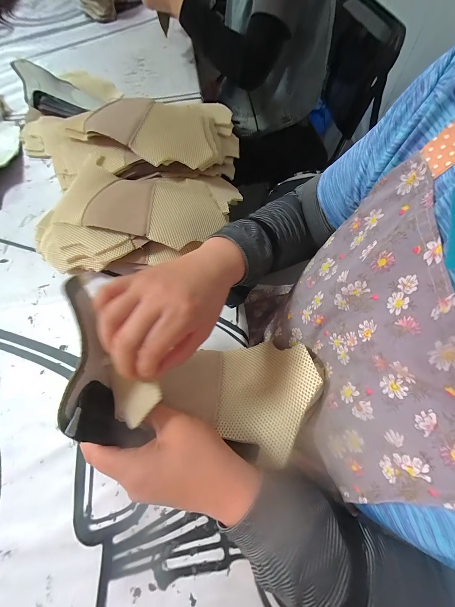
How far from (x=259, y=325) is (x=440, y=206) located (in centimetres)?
40.6

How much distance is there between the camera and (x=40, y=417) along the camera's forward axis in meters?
0.327

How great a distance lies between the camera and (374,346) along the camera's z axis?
20.5 centimetres

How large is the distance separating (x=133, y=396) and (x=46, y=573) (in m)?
0.232

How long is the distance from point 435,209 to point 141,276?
0.227 m

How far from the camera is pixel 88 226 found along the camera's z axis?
0.381 metres

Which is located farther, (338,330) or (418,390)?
(338,330)

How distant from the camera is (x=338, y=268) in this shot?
0.247 m

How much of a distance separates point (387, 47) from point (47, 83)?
0.960 meters

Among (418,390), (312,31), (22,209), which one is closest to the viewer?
(418,390)

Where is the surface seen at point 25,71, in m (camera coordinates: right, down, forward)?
(-0.481, -0.551, 0.588)

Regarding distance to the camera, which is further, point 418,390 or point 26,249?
point 26,249

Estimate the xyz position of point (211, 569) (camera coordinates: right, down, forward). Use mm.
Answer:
(-16, 273, 254)

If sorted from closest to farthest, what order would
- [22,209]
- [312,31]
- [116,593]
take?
[116,593], [22,209], [312,31]

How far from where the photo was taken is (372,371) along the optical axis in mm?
211

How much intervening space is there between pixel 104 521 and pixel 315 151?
1.183 m

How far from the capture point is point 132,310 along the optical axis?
0.190 meters

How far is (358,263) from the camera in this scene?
0.217 metres

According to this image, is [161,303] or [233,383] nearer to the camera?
[161,303]

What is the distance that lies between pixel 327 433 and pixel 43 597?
332 millimetres

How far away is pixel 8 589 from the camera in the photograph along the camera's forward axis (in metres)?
0.254

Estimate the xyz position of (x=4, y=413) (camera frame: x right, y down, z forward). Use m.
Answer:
(-0.295, 0.145, 0.328)

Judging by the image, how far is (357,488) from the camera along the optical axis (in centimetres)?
20.9
